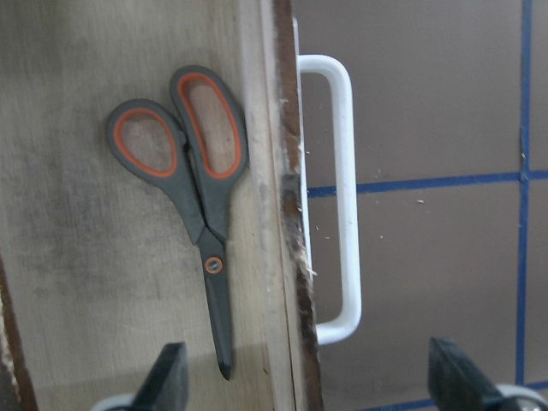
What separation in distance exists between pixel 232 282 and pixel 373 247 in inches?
7.42

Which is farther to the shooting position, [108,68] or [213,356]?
[213,356]

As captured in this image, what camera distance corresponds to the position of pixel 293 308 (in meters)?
0.202

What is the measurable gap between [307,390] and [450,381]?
0.096 metres

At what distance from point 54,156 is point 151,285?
9.5 cm

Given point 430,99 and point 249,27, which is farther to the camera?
point 430,99

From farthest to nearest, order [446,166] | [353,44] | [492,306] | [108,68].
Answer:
[492,306], [446,166], [353,44], [108,68]

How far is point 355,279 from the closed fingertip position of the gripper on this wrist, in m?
0.081

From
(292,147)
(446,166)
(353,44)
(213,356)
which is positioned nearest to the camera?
(292,147)

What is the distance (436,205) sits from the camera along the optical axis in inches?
15.63

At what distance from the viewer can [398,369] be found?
419mm

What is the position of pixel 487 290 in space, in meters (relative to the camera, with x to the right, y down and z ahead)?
(0.223, 0.088, 0.417)

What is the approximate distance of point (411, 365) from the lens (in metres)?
0.420

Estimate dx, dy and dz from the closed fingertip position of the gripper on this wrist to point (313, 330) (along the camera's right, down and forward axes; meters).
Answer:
(0.007, 0.005, 0.041)

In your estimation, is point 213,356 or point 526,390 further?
point 526,390

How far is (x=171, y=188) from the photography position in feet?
0.771

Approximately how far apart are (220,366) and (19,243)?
14.3 centimetres

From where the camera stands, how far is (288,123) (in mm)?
181

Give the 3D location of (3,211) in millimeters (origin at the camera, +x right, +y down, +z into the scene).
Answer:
(-156, 3, 228)

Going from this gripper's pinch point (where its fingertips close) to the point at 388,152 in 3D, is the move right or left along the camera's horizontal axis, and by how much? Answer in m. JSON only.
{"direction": "right", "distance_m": 0.097}

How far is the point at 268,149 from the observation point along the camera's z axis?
0.204 meters

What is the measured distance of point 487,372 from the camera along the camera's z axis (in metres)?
0.432

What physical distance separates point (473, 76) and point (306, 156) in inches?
7.04

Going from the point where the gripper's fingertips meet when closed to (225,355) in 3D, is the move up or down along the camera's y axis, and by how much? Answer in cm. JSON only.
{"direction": "down", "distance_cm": 3.8}

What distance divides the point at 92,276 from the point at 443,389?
0.200 metres

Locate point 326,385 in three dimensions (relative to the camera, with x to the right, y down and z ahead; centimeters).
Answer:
(5.3, 18.5, 41.2)

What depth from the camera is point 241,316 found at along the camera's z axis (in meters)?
0.258
